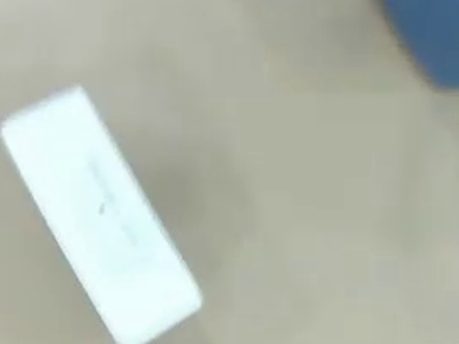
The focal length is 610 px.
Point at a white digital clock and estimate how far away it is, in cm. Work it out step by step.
Position in the image: (102, 218)
Edges: (35, 105), (166, 330)
Apparent size = √((166 - 35)² + (330 - 105)²) = 260 px
True size ≈ 13.1 cm
Distance from the camera = focal length × true size / apparent size = 610 × 13.1 / 260 = 30.7 cm
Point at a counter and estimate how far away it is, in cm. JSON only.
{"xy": [307, 240], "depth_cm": 38.7}
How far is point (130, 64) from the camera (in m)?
0.374
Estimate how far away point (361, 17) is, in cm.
41.9
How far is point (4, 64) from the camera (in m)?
0.353
